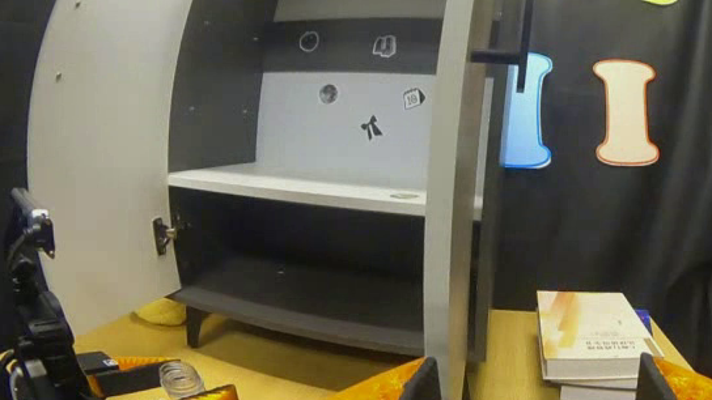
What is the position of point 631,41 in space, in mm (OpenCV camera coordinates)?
(653, -471, 806)

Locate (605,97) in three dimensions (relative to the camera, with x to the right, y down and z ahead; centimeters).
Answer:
(57.2, -28.5, 82.6)

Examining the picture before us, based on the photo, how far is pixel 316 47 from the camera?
2.593ft

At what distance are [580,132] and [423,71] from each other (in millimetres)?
425

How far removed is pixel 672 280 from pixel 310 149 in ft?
3.141

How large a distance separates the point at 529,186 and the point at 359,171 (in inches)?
15.88

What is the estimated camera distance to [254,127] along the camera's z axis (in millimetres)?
853

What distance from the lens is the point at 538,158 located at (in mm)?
815

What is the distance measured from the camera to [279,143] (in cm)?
84.5

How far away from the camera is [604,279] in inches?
35.44

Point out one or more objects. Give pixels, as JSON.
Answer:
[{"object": "bottle", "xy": [181, 381]}]

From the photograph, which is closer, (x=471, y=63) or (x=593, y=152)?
(x=471, y=63)

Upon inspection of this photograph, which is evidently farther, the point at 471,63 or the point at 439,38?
the point at 439,38

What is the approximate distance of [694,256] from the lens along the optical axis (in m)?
0.794

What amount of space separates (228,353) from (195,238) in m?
0.222

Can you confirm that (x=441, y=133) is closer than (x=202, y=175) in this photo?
Yes

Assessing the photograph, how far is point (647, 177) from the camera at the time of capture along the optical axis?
0.832 metres

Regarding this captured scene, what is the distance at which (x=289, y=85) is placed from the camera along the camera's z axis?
2.689 feet
